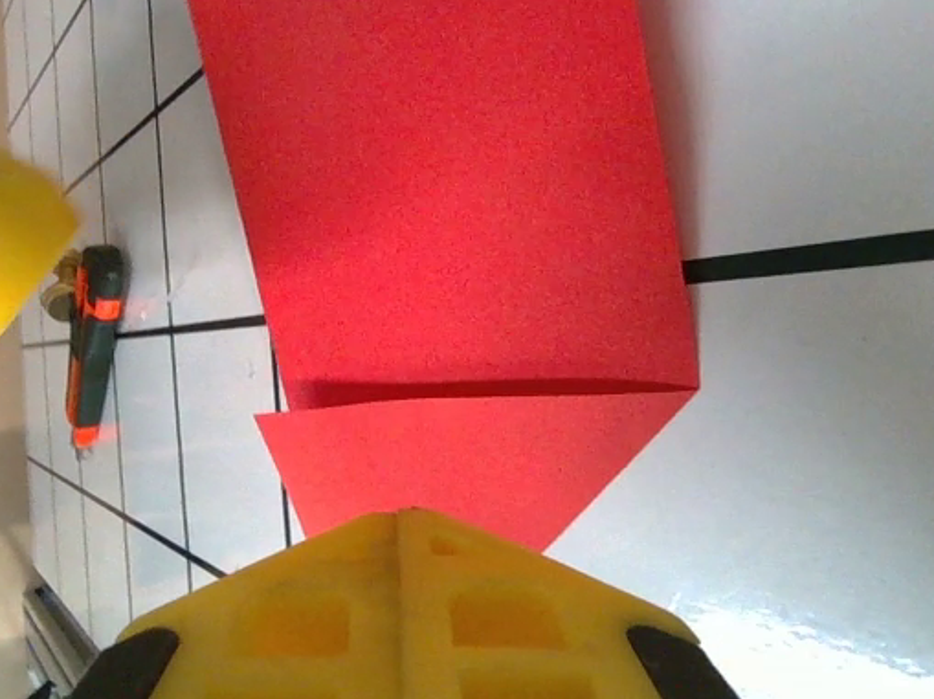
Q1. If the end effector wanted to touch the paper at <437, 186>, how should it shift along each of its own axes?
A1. 0.9cm right; 2.6cm up; 6.9cm forward

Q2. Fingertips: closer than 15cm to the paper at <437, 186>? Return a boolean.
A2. true

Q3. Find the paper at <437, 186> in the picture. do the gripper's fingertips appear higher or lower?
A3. lower

